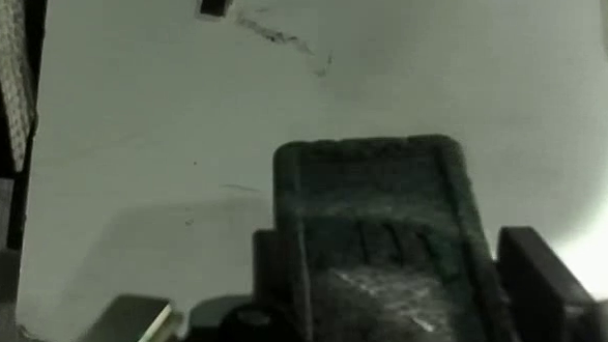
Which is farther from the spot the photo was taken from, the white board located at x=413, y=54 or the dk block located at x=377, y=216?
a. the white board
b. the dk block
a.

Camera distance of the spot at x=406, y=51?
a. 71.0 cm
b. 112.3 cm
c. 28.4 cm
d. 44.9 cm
c.

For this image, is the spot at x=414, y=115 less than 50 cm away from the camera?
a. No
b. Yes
b.

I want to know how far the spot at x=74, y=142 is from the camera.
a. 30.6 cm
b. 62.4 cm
a.

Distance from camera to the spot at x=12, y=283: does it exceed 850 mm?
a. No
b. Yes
b.

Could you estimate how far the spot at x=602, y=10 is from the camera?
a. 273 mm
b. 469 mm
a.

